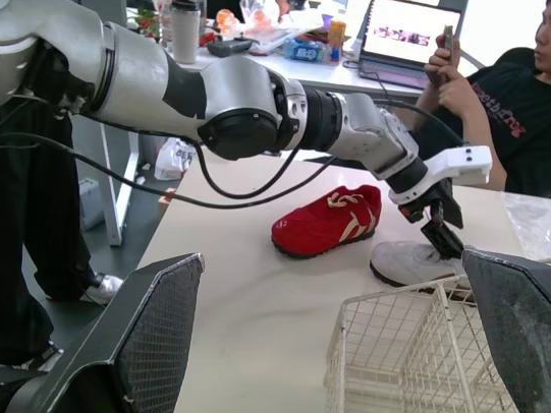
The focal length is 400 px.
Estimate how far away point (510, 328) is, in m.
0.081
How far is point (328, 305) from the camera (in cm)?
44.9
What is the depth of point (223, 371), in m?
0.365
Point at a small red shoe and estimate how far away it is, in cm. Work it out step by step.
Location: (343, 218)
Endpoints: (272, 240), (381, 203)
Size in pixels = √((381 − 272)² + (240 − 203)²) = 115 px
Actual size ≈ 15.4 cm
Depth = focal length × actual size / size in pixels = 400 × 15.4 / 115 = 53.6 cm
